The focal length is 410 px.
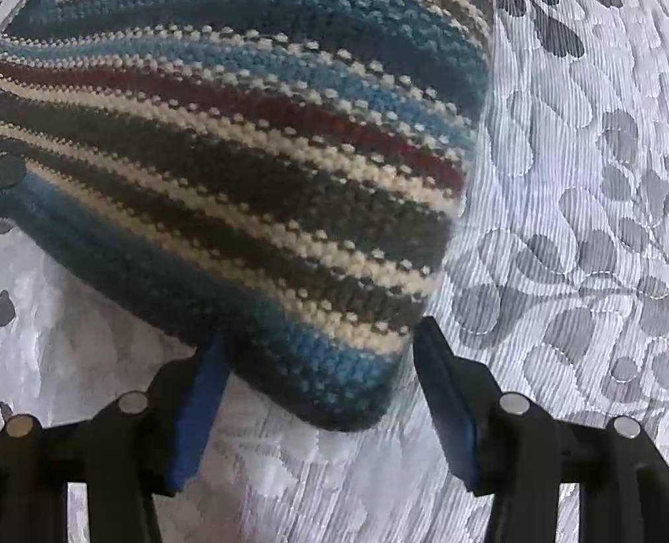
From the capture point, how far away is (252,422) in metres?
0.146

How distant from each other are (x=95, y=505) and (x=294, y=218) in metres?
0.081

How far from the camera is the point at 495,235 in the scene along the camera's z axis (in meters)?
0.143

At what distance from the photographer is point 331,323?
107mm

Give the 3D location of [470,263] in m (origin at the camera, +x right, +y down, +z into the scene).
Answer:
(0.050, -0.002, 0.143)

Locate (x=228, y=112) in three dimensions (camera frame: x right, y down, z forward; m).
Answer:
(-0.029, -0.043, 0.102)

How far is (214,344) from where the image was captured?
0.102 metres

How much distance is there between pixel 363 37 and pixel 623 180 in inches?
4.83

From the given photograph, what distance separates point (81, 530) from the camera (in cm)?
15.7

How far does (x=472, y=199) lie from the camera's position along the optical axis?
0.479 ft

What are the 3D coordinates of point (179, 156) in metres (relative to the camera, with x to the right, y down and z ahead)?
(-0.046, -0.033, 0.110)

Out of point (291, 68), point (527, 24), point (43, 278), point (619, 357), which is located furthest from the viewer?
point (43, 278)

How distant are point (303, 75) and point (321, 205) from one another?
1.34 inches

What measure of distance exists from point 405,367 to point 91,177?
135mm

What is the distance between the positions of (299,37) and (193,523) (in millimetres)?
189

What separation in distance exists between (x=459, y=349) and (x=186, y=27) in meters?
0.143

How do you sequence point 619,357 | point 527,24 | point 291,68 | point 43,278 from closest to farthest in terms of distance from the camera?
point 291,68 < point 619,357 < point 527,24 < point 43,278

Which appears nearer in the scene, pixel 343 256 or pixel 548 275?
pixel 343 256

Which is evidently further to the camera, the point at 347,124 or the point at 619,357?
the point at 619,357

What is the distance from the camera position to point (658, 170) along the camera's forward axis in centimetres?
13.0

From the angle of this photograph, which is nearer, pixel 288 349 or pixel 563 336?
pixel 288 349

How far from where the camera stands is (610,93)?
13.9cm

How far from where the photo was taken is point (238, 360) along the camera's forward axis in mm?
117
